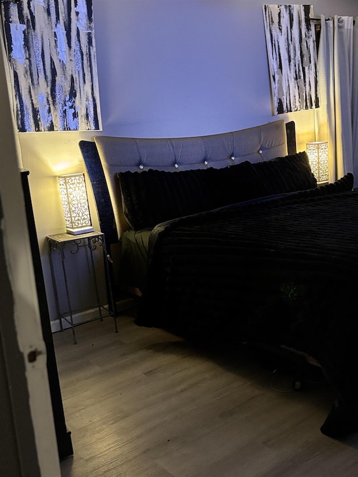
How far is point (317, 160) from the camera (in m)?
4.207
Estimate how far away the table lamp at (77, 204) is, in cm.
301.8
